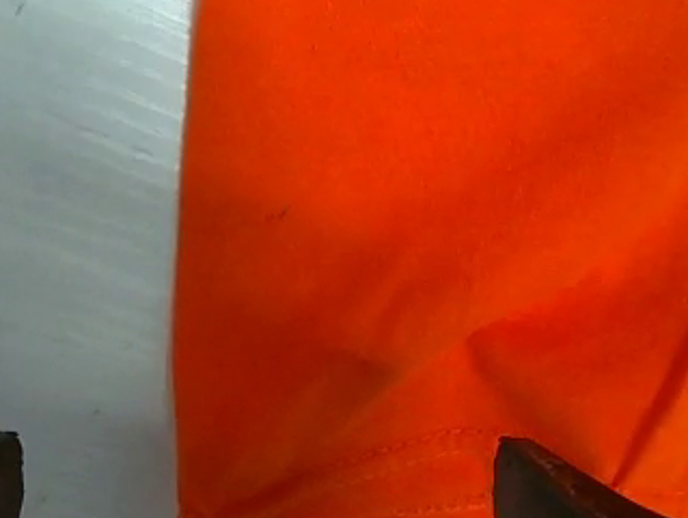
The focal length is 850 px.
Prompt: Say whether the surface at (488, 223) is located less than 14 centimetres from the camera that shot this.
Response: no

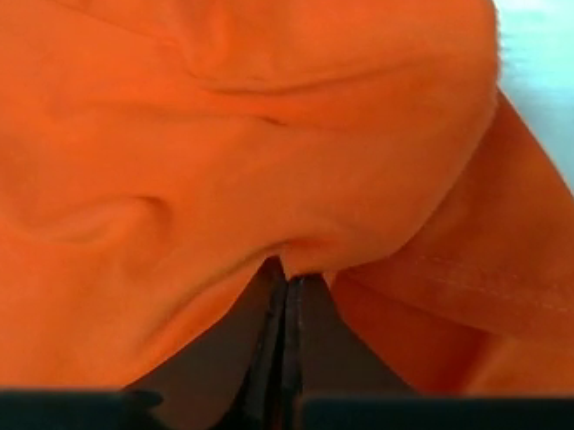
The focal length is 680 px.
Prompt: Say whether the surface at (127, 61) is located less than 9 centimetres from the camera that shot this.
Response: no

